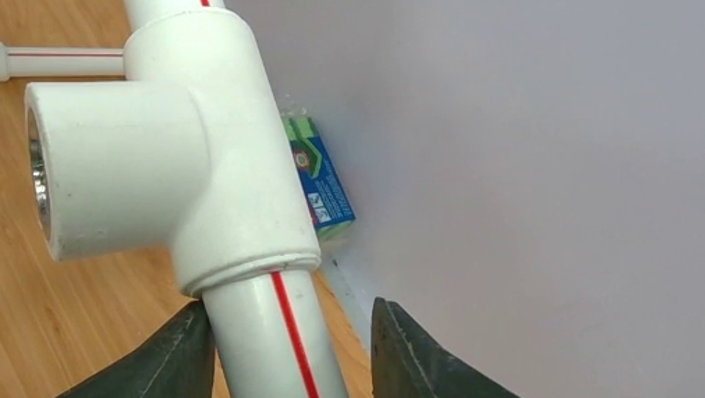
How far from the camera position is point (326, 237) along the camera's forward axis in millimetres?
575

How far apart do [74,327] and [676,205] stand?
1.477 feet

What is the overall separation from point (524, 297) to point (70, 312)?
1.227 ft

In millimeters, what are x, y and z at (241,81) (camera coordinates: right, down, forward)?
(-25, -26, 135)

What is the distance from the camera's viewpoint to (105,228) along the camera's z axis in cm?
11.4

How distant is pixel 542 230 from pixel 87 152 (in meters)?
0.421

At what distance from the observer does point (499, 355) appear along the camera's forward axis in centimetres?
53.6

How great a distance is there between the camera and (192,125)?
12.4 cm

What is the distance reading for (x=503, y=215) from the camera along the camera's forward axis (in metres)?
0.498

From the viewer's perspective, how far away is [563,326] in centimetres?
48.9

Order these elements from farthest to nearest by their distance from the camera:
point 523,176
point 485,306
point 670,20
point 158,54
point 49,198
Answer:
point 485,306, point 523,176, point 670,20, point 158,54, point 49,198

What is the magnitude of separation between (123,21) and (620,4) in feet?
1.507

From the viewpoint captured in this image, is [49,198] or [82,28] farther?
[82,28]

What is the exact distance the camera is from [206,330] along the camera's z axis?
132mm

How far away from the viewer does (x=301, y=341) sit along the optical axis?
12.1 centimetres

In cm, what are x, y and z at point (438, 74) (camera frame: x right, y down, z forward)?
(6.8, -10.0, 50.6)

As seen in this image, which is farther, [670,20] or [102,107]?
[670,20]

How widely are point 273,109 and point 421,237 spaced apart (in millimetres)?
427

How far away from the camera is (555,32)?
43.6 cm

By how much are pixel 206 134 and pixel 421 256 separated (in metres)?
0.451

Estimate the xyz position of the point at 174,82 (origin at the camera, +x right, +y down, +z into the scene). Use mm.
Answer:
(-39, -26, 131)

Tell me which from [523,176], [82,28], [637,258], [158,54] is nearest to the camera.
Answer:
[158,54]

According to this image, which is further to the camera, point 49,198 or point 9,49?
point 9,49
